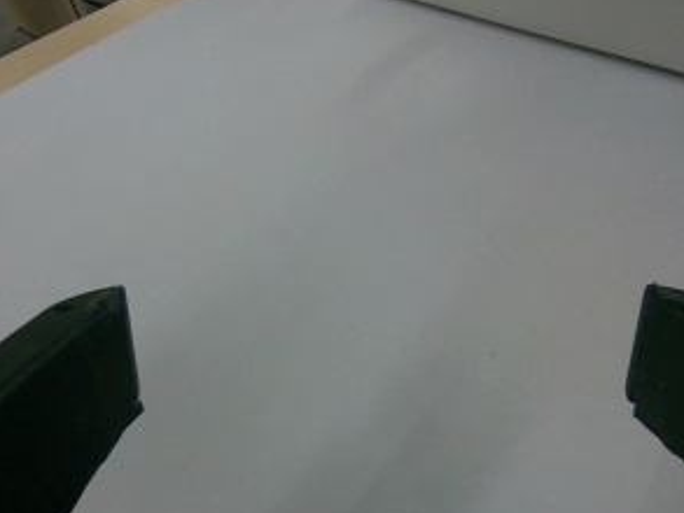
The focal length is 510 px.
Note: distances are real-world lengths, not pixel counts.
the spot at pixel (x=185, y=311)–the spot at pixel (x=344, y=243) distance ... 0.08 m
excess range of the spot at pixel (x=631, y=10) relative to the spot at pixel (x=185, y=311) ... 0.07 m
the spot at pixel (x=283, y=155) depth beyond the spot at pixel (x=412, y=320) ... 0.07 m
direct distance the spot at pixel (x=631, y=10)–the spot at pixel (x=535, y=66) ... 0.06 m
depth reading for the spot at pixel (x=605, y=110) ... 0.29 m
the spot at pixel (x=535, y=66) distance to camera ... 0.32 m
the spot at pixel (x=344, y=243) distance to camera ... 0.24 m
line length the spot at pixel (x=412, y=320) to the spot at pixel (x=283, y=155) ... 0.13 m
